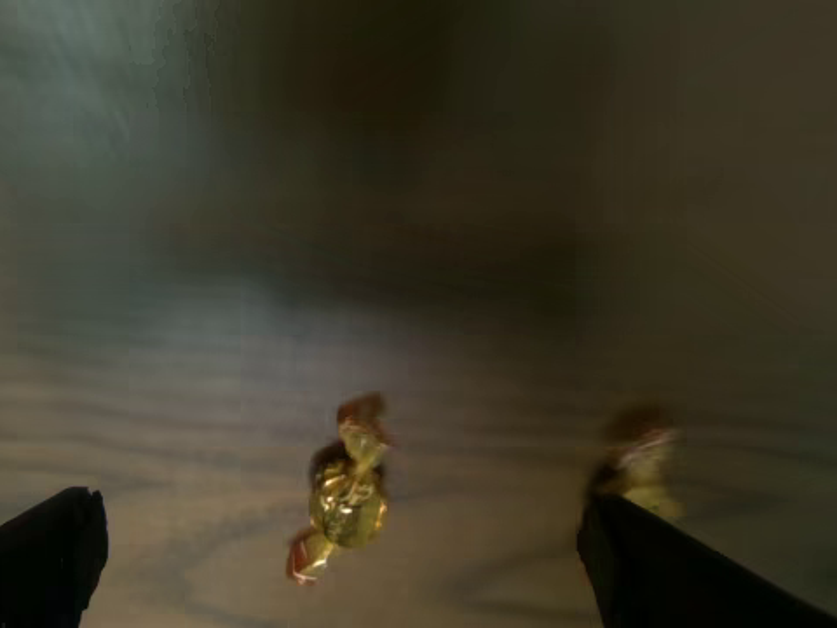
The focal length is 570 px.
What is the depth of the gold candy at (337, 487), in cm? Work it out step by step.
Physical size ≈ 2.2 cm
Edges: (311, 481), (387, 500)
Size in the image = sqrt((387 - 311)^2 + (500 - 481)^2) = 78 px
Depth = focal length * physical size / size in the image = 570 * 2.2 / 78 = 16.1 cm
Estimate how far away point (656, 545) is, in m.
0.078
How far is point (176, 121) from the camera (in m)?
0.115
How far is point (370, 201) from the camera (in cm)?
12.6
